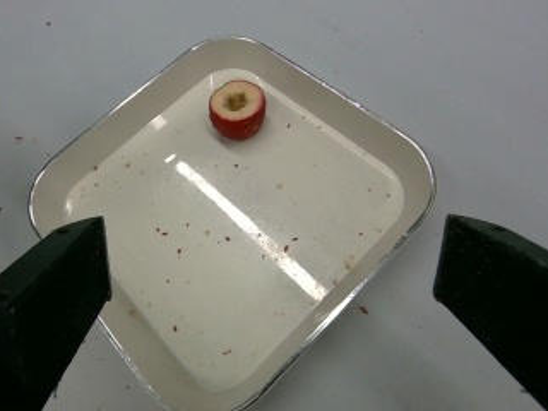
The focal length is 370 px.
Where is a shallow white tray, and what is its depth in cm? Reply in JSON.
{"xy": [396, 163], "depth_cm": 17.2}
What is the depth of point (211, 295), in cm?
16.4
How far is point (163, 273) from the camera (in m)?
0.172
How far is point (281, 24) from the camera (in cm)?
23.2
